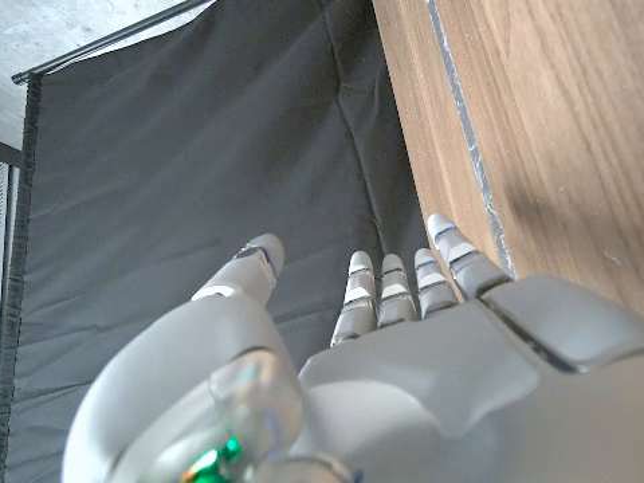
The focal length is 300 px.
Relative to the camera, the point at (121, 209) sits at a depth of 67.3 cm.
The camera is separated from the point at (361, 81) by 61.1 cm.
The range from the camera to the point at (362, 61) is 62.2 cm.
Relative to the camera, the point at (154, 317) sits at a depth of 58.5 cm.
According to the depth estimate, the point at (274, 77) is 66.5 cm from the camera.
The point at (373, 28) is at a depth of 63.8 cm.
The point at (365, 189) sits 54.8 cm from the camera.
